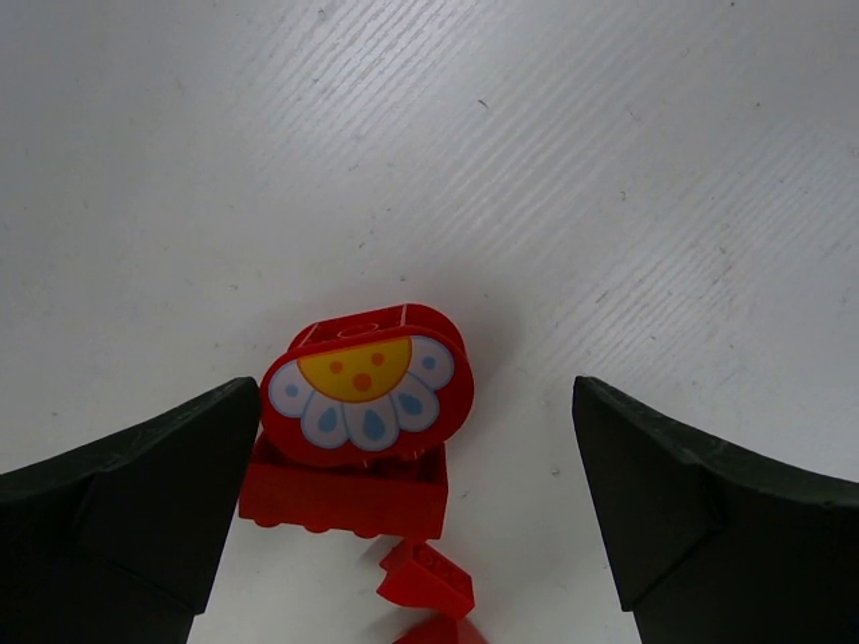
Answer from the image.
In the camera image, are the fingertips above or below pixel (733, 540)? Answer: Above.
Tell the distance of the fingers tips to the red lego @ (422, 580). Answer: 8.2 cm.
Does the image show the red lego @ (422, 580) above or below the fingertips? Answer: Below.
